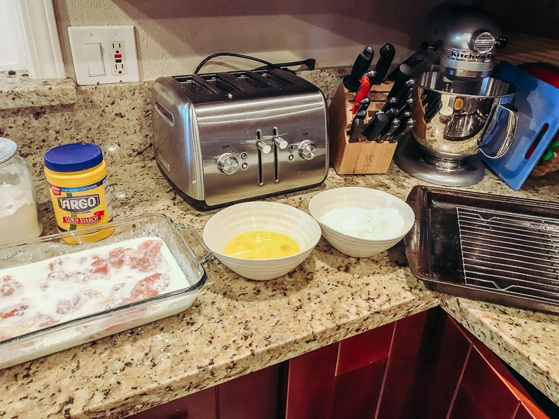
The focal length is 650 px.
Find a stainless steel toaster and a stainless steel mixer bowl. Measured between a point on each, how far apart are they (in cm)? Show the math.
Stainless steel toaster: pixel (239, 135), depth ≈ 112.6 cm
Stainless steel mixer bowl: pixel (463, 116), depth ≈ 122.6 cm
Difference across the image ≈ 42.2 cm
Depth difference = 122.6 - 112.6 = 10.0 cm
Total distance = sqrt(difference across the image^2 + depth difference^2) = sqrt(42.2^2 + 10.0^2) = 43.4 cm
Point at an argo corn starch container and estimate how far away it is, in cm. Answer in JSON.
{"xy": [79, 188], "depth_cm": 101.8}
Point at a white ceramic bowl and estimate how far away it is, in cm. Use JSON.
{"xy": [264, 222], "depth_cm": 109.2}
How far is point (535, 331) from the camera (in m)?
0.952
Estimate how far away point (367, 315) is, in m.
0.976
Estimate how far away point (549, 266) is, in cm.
106.2
